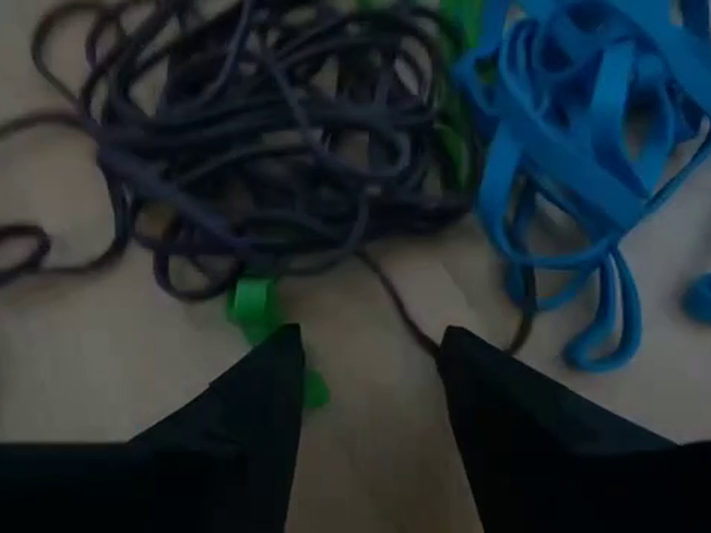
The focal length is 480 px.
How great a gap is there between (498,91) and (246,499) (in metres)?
0.098

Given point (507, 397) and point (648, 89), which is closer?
point (507, 397)

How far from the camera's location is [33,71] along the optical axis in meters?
0.138

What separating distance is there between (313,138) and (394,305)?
4.4 centimetres

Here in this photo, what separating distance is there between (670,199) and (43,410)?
6.39 inches

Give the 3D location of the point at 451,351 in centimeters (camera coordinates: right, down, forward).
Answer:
(1.9, 1.7, 9.6)

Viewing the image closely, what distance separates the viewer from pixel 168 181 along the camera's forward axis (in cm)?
11.2

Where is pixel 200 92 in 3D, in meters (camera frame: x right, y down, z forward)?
(-0.042, -0.047, 0.127)

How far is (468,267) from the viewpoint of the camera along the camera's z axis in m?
0.121

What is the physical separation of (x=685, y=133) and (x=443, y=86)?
0.202 ft

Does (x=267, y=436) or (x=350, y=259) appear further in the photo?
(x=350, y=259)

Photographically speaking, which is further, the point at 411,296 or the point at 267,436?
the point at 411,296

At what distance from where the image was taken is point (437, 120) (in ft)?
0.415

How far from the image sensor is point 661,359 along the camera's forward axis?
4.54 inches

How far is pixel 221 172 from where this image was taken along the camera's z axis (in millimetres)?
114

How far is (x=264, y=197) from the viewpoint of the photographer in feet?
0.376

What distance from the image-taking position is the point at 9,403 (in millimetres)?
104
